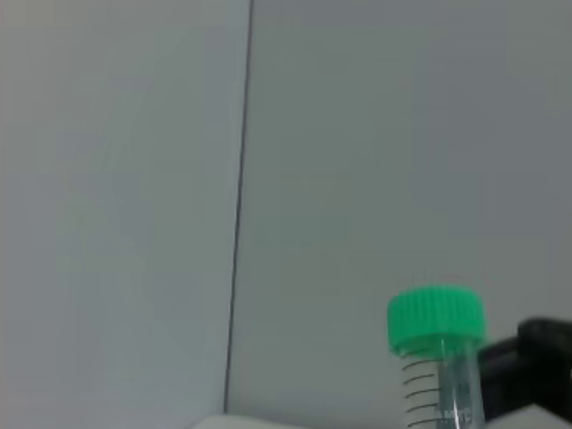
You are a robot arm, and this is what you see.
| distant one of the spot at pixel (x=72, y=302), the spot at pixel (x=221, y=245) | the spot at pixel (x=221, y=245) |
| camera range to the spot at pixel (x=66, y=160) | 57.3 cm |
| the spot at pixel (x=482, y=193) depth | 79.3 cm |
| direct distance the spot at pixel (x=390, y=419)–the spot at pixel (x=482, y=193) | 21.8 cm |
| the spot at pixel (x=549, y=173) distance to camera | 77.6 cm |
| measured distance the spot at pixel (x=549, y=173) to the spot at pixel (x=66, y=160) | 40.4 cm |
